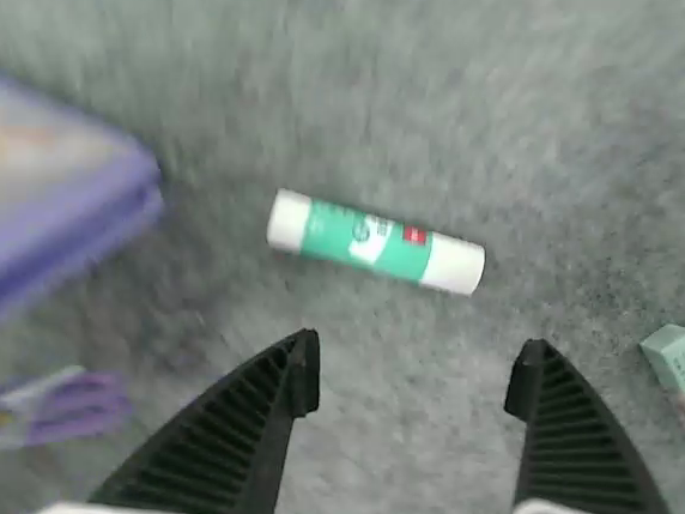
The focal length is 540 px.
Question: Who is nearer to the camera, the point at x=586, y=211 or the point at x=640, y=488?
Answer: point at x=640, y=488

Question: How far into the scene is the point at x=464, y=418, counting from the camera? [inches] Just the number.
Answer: 8.8

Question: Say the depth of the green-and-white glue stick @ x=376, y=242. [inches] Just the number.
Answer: 8.2

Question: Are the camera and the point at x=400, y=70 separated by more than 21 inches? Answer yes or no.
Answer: no

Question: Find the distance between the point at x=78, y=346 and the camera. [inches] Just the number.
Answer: 8.7

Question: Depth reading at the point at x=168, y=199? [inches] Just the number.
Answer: 8.8

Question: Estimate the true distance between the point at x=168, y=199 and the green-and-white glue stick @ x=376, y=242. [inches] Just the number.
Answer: 3.4

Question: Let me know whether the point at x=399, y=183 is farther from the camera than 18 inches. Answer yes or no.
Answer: no

